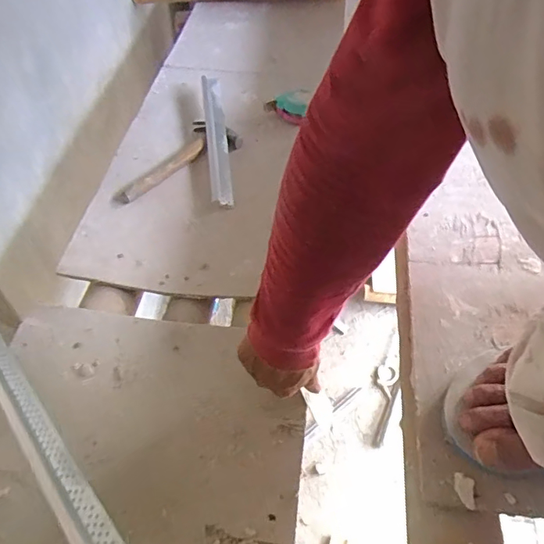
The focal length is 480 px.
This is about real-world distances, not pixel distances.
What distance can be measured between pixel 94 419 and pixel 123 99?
1087 mm

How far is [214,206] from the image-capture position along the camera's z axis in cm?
85.6

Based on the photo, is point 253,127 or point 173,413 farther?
point 253,127

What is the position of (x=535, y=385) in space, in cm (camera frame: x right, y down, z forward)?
(12.8, 5.5, 23.4)

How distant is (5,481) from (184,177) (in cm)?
55.8

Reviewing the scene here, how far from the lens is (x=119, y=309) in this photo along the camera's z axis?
744 mm

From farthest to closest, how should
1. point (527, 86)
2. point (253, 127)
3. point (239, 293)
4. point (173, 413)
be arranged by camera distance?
point (253, 127)
point (239, 293)
point (173, 413)
point (527, 86)

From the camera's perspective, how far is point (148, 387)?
0.636 m

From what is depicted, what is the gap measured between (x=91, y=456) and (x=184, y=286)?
0.897 ft

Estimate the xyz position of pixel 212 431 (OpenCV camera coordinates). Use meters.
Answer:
(-0.073, 0.197, 0.597)

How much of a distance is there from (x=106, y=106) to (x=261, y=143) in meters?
0.642

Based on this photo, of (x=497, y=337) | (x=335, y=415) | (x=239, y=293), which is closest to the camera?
(x=497, y=337)

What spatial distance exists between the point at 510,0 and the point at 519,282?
43.2cm

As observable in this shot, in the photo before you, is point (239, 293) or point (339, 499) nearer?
point (239, 293)

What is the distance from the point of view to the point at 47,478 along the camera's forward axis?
0.498 meters

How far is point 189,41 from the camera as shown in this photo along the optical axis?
1268mm

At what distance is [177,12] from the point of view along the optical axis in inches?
62.97

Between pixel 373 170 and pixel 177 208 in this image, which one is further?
pixel 177 208

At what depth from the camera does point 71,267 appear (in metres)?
0.741

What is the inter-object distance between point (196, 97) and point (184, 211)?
40.6cm

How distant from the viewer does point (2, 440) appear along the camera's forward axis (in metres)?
0.596

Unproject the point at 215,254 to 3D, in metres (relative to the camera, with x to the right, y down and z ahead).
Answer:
(-0.093, -0.029, 0.793)

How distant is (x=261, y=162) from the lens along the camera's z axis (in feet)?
3.110
